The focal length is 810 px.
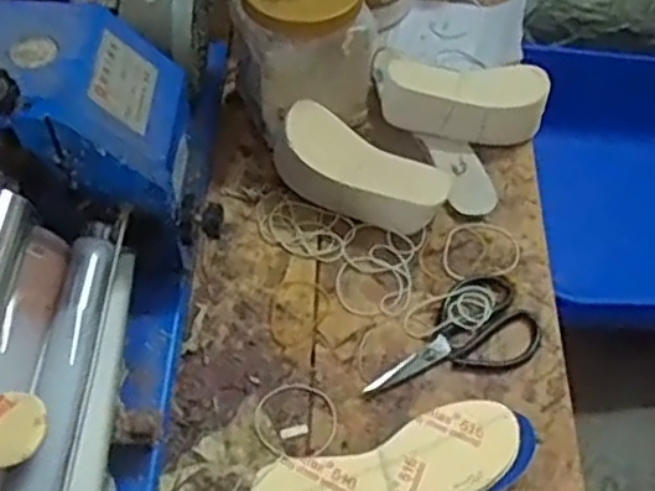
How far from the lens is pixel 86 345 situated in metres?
0.631

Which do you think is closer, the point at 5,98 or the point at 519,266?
the point at 5,98

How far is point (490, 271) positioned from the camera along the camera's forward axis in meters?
0.804

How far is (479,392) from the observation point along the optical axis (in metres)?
0.732

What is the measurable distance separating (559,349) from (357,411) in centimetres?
19.8

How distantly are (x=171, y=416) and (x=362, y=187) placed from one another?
27.8 centimetres

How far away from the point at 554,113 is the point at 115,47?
1092mm

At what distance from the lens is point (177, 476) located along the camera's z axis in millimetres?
683

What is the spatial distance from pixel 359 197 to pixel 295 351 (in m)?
0.166

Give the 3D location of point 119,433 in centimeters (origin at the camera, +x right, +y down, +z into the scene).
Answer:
(-15.8, 14.3, 62.5)

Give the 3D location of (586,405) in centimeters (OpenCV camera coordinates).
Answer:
(52.4, 32.3, 164.6)

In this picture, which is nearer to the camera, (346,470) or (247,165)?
(346,470)

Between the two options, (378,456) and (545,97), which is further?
(545,97)

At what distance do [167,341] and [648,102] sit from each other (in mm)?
1190

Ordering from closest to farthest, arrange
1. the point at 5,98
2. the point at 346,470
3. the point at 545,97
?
the point at 5,98 → the point at 346,470 → the point at 545,97

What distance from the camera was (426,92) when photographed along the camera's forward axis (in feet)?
2.722

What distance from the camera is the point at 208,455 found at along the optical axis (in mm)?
696

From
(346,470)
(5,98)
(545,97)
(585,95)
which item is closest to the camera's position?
(5,98)

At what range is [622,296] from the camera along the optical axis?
5.437 ft

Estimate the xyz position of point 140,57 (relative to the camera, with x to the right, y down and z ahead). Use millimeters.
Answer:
(-162, -163, 702)

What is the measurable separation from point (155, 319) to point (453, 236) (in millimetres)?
309

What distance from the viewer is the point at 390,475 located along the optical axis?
0.650 m

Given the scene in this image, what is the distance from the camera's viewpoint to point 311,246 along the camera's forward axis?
0.820m
